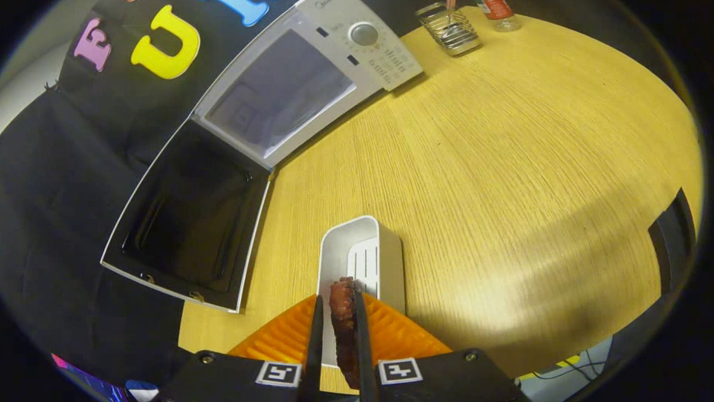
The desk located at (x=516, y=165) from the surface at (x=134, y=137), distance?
about 130.3 cm
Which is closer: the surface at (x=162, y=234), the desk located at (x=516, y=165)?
the desk located at (x=516, y=165)
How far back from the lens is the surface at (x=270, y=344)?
about 8.7 cm
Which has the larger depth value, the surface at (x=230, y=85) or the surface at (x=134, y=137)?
the surface at (x=134, y=137)
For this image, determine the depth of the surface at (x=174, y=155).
about 33.2 cm
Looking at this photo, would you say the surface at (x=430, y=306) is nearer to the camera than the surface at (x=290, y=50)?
yes
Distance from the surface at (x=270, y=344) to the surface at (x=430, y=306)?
about 16.4 cm
